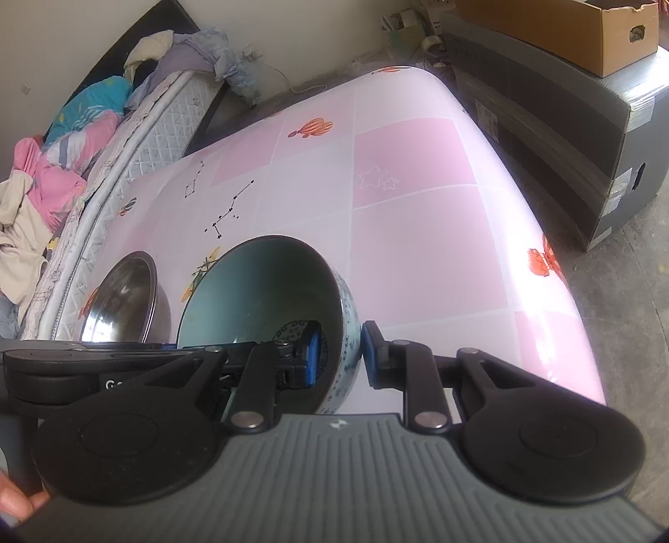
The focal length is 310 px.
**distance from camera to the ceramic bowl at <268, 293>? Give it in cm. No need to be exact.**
17 centimetres

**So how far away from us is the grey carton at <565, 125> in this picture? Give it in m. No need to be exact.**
0.43 metres

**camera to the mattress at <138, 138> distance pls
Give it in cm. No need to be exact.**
84 centimetres

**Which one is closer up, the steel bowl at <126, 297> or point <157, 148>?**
the steel bowl at <126, 297>

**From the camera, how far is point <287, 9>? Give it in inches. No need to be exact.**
47 inches

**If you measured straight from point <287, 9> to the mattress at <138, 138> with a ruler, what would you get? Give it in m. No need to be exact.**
1.00 metres

